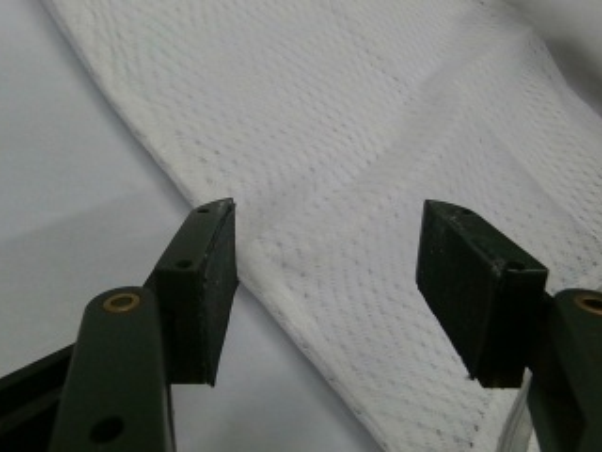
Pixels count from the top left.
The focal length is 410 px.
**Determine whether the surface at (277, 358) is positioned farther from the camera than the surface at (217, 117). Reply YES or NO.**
NO

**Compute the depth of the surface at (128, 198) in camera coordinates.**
5.4 inches

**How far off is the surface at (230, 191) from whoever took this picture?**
6.0 inches

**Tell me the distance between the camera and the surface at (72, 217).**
5.0 inches

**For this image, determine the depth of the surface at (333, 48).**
8.3 inches

